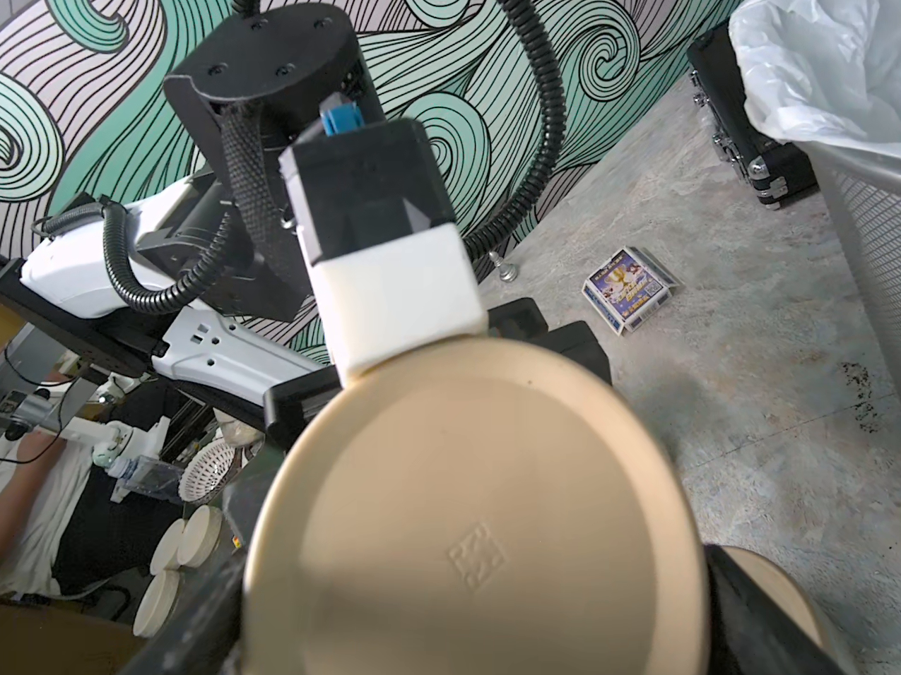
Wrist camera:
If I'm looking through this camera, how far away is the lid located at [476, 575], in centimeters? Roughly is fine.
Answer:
~8 centimeters
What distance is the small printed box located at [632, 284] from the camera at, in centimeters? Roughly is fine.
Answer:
~55 centimeters
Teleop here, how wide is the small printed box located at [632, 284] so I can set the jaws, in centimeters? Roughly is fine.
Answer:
~8 centimeters
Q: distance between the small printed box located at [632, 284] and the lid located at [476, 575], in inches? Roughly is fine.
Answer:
~20 inches
